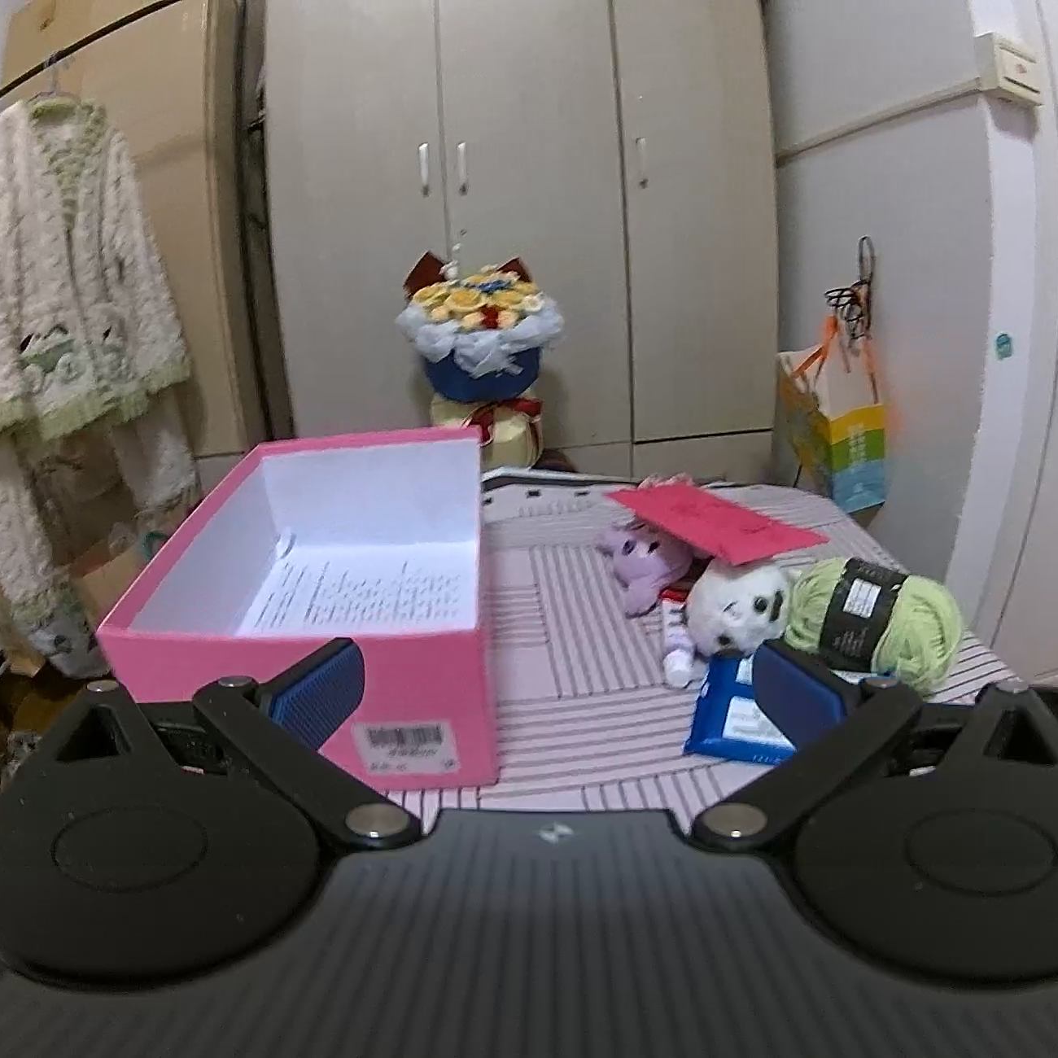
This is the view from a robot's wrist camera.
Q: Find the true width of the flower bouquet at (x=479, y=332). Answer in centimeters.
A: I'd put it at 26 cm.
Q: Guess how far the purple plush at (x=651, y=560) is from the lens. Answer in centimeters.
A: 46 cm.
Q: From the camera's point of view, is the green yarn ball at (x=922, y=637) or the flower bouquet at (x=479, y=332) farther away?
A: The flower bouquet is the farther one.
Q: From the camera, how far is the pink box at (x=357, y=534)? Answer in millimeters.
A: About 525 mm from the camera.
